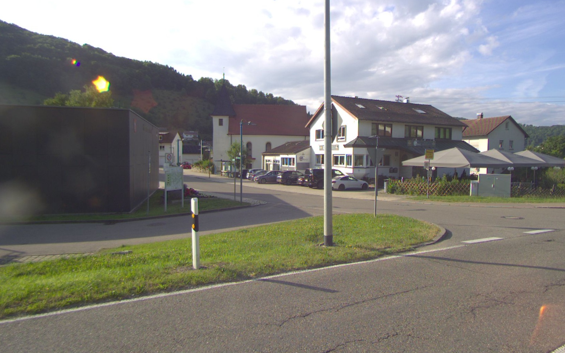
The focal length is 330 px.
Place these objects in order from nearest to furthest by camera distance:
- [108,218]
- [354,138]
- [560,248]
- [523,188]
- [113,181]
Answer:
[560,248]
[108,218]
[113,181]
[523,188]
[354,138]

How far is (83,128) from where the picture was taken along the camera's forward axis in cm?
1800

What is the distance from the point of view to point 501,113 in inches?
1949

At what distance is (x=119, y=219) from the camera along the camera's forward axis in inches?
630

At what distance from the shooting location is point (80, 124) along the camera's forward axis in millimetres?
17998

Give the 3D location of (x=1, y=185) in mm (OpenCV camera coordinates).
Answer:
(-14815, 444, 17210)

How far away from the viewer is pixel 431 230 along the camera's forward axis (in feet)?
29.3

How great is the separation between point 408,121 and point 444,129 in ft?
20.3

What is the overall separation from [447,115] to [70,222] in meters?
42.5

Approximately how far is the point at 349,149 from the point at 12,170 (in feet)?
90.1

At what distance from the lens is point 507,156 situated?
28778 millimetres

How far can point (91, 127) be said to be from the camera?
18.1 meters

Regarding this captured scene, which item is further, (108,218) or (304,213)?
(108,218)

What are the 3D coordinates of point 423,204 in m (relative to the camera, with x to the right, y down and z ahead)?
(7.53, 1.43, 18.03)

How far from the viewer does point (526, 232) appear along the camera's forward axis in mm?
9029

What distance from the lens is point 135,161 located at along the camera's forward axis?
2139cm

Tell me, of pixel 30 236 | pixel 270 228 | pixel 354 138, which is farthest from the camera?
pixel 354 138

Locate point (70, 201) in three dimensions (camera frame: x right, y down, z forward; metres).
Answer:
(-11.70, 1.30, 18.09)

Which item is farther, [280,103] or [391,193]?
[280,103]

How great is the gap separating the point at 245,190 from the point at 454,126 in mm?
28378

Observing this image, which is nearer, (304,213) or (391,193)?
(304,213)

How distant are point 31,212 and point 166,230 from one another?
931cm

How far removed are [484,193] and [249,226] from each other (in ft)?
62.7
